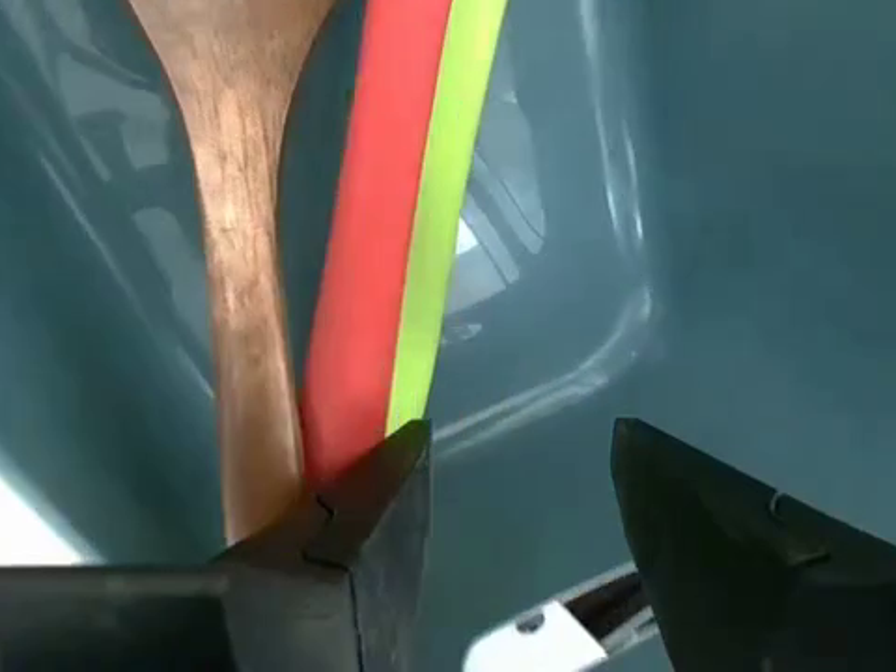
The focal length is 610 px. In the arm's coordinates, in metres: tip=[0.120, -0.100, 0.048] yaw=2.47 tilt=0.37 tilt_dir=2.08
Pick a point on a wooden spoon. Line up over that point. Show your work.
Wooden spoon: pixel (228, 43)
Going straight down, the gripper lands at: (421, 300)
Offset right in the picture ~ -0.040 m
Offset up in the picture ~ 0.064 m
Picture right, in the arm's axes = (cos(yaw), sin(yaw)) = (cos(2.47), sin(2.47)) = (-0.783, 0.622)
Picture up, in the arm's axes = (-sin(yaw), cos(yaw)) = (-0.622, -0.783)
Move = offset right * picture right + offset up * picture up = -0.040 * (-0.783, 0.622) + 0.064 * (-0.622, -0.783) = (-0.008, -0.075) m
Goal = tip + move = (0.120, -0.100) + (-0.008, -0.075) = (0.112, -0.175) m
Length of the move = sqrt((-0.008)**2 + (-0.075)**2) = 0.075 m
Lined up before the move (within 0.02 m)? 0.075 >= 0.02, so no
